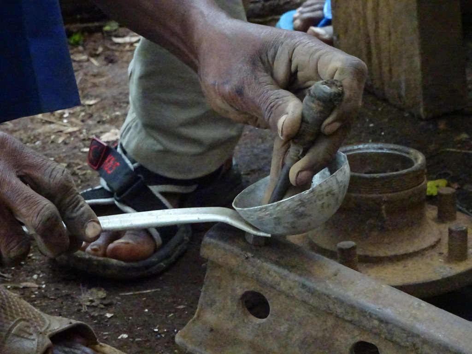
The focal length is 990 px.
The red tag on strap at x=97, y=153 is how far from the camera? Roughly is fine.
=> Estimated at 102 centimeters.
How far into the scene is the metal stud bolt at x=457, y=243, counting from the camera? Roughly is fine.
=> Close to 83 centimeters.
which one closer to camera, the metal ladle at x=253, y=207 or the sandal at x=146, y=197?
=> Should be the metal ladle.
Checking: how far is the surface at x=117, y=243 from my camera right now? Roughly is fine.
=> Around 96 centimeters.
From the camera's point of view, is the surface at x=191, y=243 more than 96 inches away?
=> No
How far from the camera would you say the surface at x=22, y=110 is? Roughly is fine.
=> 86 centimeters or so.
